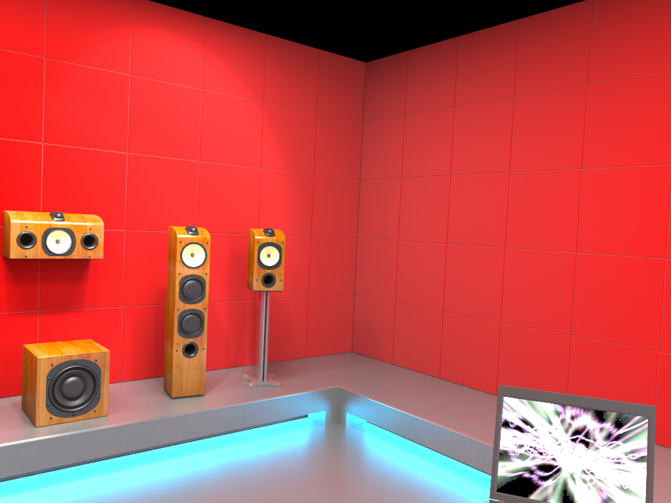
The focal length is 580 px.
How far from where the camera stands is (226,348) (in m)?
4.29

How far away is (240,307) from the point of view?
435 cm

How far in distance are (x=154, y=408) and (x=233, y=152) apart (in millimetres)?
1878

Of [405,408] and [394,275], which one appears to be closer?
[405,408]

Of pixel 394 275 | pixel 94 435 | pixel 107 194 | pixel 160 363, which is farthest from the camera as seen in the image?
pixel 394 275

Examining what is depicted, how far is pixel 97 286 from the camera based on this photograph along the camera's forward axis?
3684 millimetres

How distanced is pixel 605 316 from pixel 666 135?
1.04 m

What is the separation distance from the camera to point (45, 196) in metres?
3.46

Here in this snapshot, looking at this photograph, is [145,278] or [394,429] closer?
[394,429]

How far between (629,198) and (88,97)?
3248 millimetres

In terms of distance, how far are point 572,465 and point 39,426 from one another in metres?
2.65

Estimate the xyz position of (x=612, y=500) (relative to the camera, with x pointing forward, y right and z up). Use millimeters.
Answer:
(1272, 606, -546)

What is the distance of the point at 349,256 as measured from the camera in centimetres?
499

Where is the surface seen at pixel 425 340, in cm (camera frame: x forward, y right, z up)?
(441, 68, -68)

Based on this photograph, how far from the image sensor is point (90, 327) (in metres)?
3.67

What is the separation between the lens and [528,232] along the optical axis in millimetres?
3734

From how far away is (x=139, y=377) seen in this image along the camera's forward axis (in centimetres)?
389

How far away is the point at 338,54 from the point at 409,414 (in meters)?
2.95

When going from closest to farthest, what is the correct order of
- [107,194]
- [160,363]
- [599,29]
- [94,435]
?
[94,435]
[599,29]
[107,194]
[160,363]

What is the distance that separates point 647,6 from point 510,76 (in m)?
0.88

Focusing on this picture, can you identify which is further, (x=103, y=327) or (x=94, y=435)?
(x=103, y=327)

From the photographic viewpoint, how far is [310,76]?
4611 mm

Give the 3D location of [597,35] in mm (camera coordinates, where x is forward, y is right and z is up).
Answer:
(3394, 1529, 1261)
